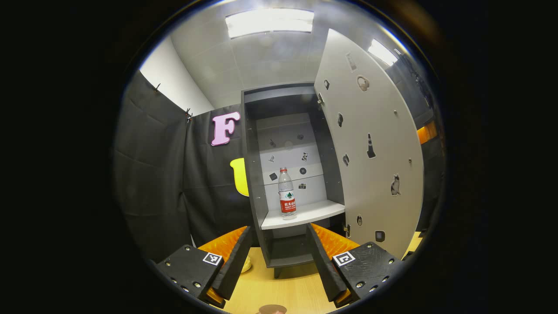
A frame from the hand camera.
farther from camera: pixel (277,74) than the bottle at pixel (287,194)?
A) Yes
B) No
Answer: A
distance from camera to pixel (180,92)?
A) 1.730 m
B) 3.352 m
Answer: A
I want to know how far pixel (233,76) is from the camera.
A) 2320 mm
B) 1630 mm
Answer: A
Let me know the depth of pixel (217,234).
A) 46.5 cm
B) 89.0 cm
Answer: B
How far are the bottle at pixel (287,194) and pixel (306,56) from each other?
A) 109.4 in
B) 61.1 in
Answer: A
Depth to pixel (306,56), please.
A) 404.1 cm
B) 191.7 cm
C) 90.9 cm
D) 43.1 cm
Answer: B
